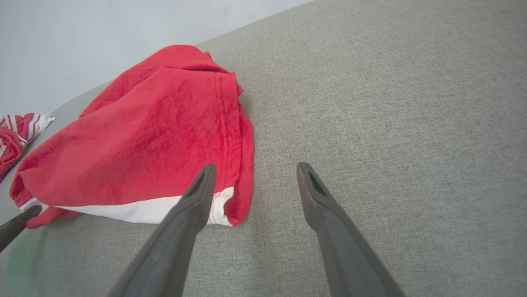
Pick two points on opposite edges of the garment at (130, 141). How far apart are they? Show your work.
Real size: about 16.3 cm
Opposite edges: (130, 68), (132, 221)
Size in pixels = sqrt((132 - 130)^2 + (221 - 68)^2) = 153 px
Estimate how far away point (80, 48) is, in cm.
58.5
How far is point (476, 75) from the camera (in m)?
0.16
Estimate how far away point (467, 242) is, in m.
0.12
